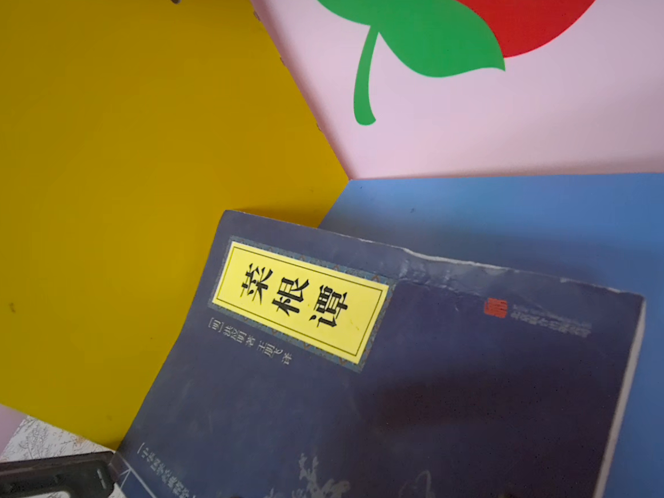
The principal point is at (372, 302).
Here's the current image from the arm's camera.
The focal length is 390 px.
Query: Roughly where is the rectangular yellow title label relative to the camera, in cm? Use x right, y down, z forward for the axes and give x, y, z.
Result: (-2.1, 0.1, 15.2)
